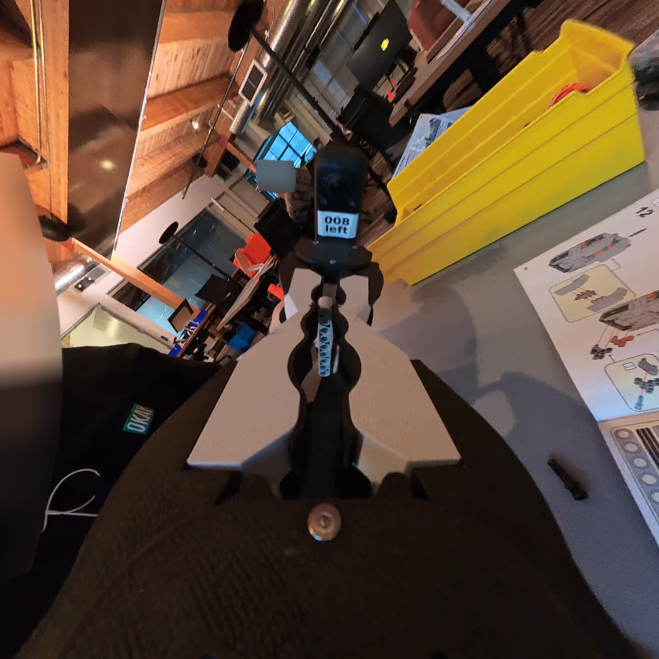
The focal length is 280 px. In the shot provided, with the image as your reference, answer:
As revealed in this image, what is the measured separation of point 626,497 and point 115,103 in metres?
4.013

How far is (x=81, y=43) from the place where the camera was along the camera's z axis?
7.491 ft

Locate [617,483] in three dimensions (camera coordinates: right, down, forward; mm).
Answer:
(161, 86, 154)

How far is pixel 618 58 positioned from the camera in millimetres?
225

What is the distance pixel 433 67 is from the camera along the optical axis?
47.62 inches

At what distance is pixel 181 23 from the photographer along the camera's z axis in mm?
3666

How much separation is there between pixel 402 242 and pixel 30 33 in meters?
3.999

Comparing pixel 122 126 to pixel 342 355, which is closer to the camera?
pixel 342 355

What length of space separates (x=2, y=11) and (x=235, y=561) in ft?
14.102

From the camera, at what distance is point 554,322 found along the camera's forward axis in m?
0.229

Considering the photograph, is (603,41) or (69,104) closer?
(603,41)

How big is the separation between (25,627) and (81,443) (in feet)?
0.451

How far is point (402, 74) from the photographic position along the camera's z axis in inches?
193.76

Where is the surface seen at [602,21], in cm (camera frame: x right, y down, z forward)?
(190.3, -215.0, 192.8)

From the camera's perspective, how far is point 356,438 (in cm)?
7.1

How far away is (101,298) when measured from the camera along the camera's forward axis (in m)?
4.918

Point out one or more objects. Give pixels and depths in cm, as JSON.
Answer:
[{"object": "black pin", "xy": [567, 483], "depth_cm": 16.6}, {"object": "booklet", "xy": [588, 303], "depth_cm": 21.8}, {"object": "grey perforated beam", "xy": [325, 351], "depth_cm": 15.9}, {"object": "yellow bin", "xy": [517, 160], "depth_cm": 27.5}]

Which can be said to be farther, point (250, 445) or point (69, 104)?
point (69, 104)
